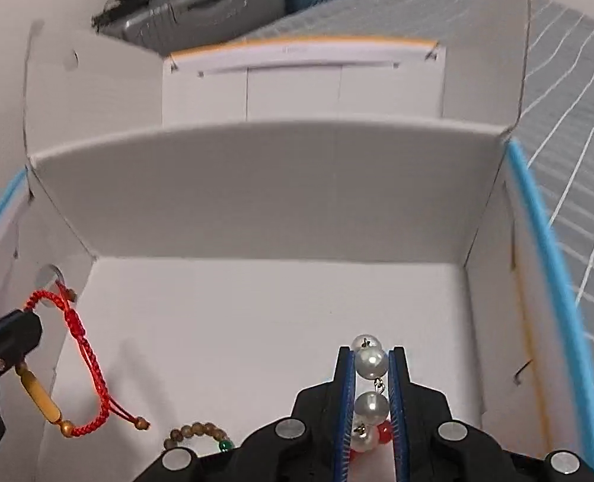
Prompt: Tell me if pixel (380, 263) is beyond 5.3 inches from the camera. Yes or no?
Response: yes

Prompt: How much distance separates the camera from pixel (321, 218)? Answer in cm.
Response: It's 23.7 centimeters away.

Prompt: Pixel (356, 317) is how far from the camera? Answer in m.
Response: It's about 0.238 meters away.

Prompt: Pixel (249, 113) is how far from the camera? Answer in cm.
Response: 41.1 centimeters.

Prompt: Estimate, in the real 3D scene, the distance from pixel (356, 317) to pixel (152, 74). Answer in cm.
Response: That's roughly 37.8 centimeters.

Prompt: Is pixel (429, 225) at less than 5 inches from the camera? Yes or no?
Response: no

